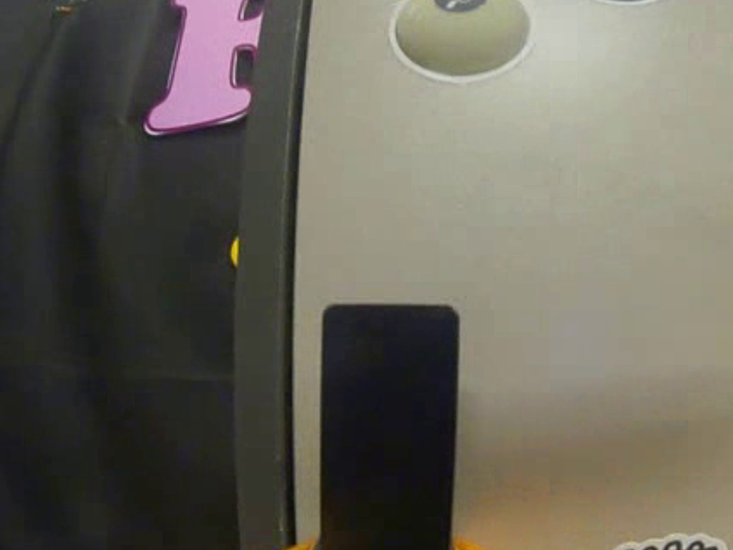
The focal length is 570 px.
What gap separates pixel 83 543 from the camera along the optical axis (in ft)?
1.983

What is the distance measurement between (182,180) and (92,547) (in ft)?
1.863

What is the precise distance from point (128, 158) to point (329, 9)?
0.633 meters

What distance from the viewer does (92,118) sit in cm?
76.9

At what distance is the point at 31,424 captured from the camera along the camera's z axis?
0.656 meters

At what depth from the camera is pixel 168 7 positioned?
76.8 cm

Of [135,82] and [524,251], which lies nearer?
[524,251]

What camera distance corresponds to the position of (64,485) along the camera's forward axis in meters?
0.629

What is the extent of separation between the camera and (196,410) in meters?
0.642

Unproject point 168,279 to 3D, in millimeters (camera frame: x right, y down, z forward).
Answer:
(-249, 3, 683)

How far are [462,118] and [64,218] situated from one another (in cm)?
72.9

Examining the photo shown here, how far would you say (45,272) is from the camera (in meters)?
0.697

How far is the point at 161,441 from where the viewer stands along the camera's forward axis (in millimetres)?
636

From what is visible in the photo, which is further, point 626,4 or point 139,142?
point 139,142

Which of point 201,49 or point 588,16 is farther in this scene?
point 201,49

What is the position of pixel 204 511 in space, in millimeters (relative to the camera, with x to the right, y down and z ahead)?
(-200, 321, 609)

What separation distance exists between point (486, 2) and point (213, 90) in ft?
2.026
